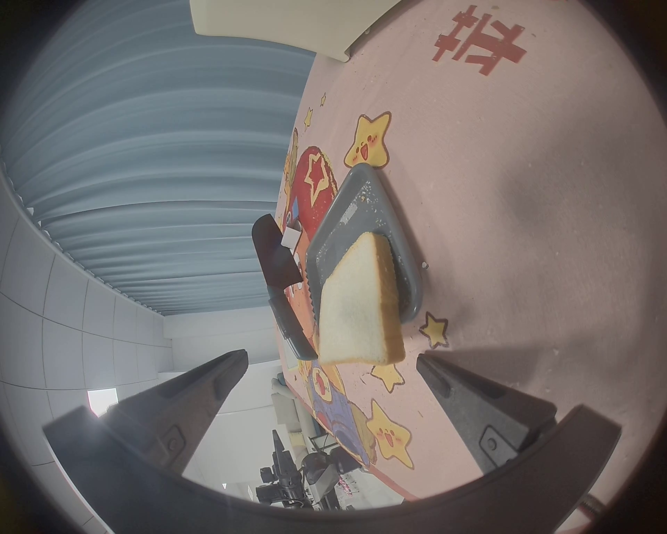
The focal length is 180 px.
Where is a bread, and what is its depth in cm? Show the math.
Location: (360, 321)
Endpoints: (361, 234), (361, 362)
Apparent size = 362 - 234 = 128 px
Real size ≈ 7.7 cm
Depth = focal length · real size / apparent size = 180 · 7.7 / 128 = 10.8 cm
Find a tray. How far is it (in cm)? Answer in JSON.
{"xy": [362, 208], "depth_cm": 13.1}
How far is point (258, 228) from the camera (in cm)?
31.4
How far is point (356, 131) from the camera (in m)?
0.13
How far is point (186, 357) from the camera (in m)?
2.77
